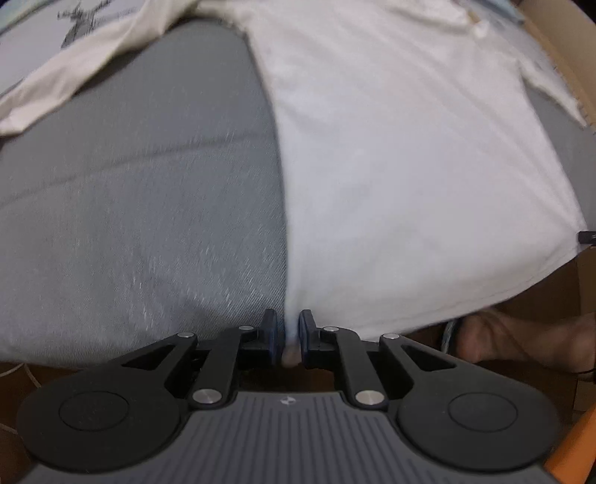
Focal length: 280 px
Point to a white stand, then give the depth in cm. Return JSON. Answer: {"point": null, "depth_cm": null}
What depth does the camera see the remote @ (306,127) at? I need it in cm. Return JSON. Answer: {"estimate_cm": null}
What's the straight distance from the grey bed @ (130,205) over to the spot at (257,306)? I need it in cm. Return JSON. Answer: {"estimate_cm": 10.6}
